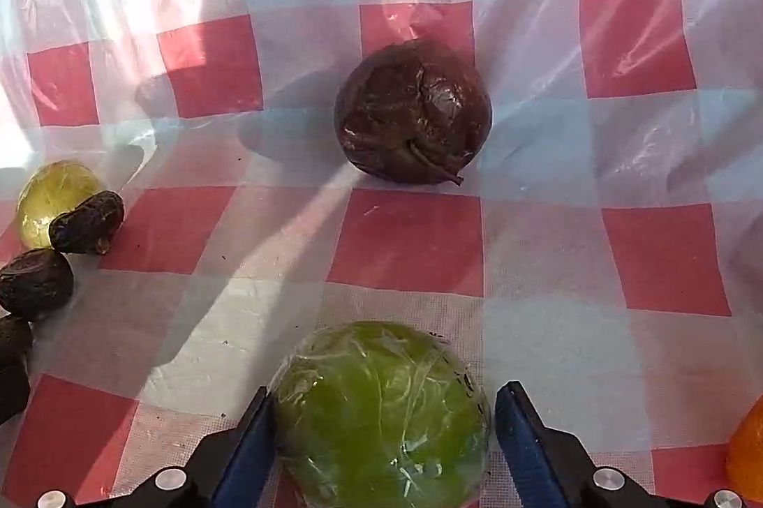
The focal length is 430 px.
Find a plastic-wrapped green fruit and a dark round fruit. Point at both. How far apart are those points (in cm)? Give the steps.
Plastic-wrapped green fruit: pixel (383, 420), depth ≈ 9.1 cm
Dark round fruit: pixel (410, 108), depth ≈ 14.7 cm
Difference in the image plane ≈ 9.5 cm
Depth difference = 14.7 − 9.1 = 5.6 cm
Total distance = √(difference in the image plane² + depth difference²) = √(9.5² + 5.6²) = 11.0 cm
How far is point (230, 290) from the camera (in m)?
0.15
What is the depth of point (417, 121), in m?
0.15
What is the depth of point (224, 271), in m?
0.16
